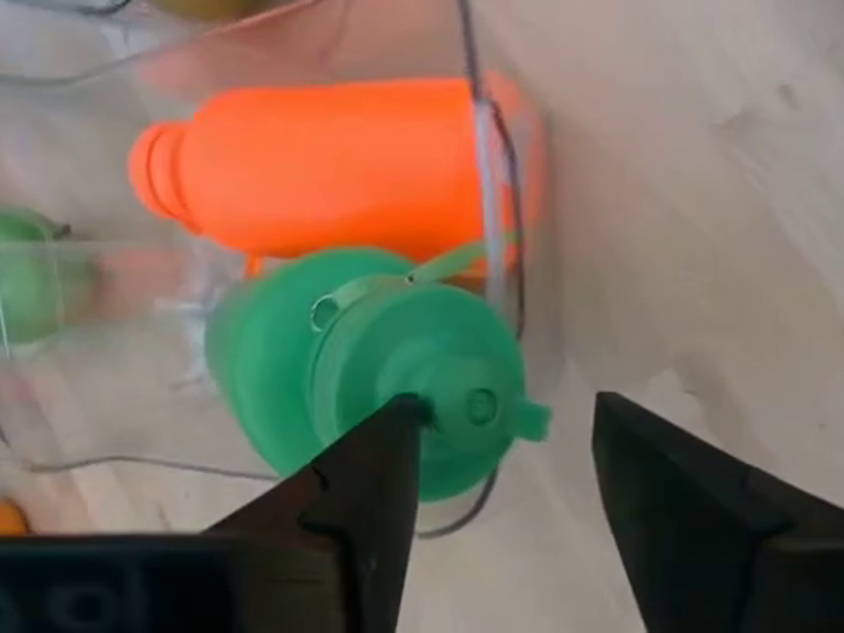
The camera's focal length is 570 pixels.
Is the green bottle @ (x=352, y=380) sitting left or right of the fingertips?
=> left
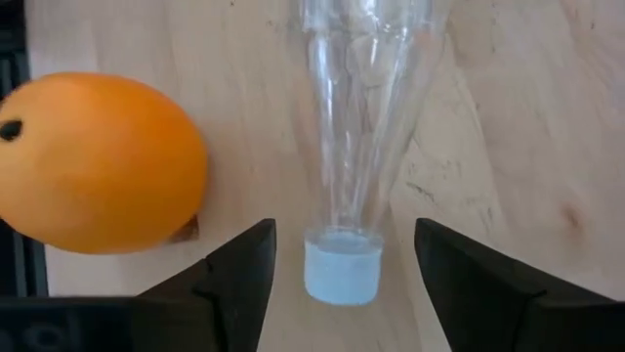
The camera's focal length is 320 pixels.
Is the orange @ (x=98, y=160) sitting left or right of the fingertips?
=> left
